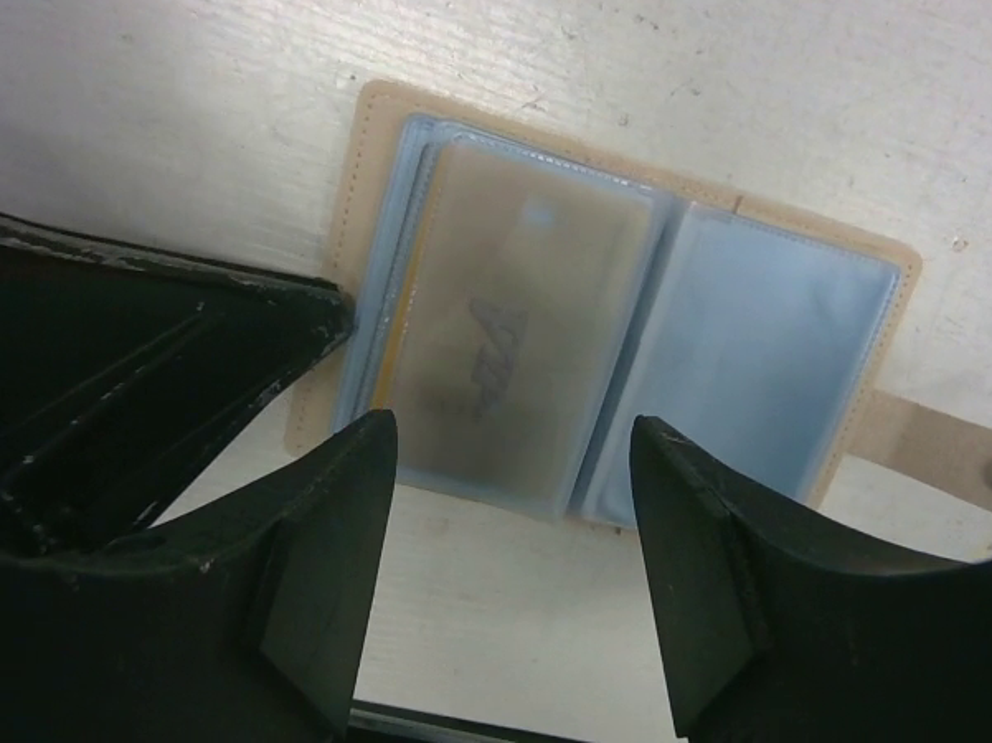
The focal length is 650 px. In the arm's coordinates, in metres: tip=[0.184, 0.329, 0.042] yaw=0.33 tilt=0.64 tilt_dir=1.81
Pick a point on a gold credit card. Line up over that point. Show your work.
Gold credit card: at (522, 281)
Spot straight below the gripper: (505, 382)
Offset right in the picture ~ 0.005 m
Offset up in the picture ~ 0.029 m
Picture right, in the arm's axes = (cos(yaw), sin(yaw)) = (cos(0.33), sin(0.33)) = (0.946, 0.324)
Picture up, in the arm's axes = (-sin(yaw), cos(yaw)) = (-0.324, 0.946)
Move = offset right * picture right + offset up * picture up = 0.005 * (0.946, 0.324) + 0.029 * (-0.324, 0.946) = (-0.005, 0.029) m
Goal = tip + move = (0.184, 0.329) + (-0.005, 0.029) = (0.179, 0.358) m
Length of the move = sqrt((-0.005)**2 + 0.029**2) = 0.029 m
Already lined up (within 0.02 m)? 0.029 >= 0.02, so no
